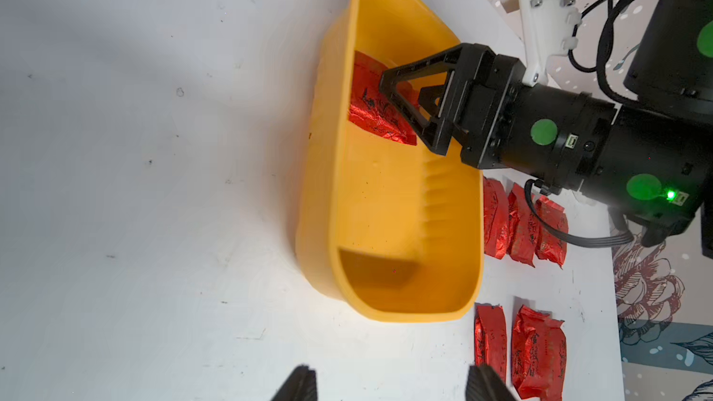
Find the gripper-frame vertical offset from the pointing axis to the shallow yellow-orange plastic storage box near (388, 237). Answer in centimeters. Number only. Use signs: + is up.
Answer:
-7.4
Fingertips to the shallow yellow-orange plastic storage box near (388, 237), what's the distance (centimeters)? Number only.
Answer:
19.5
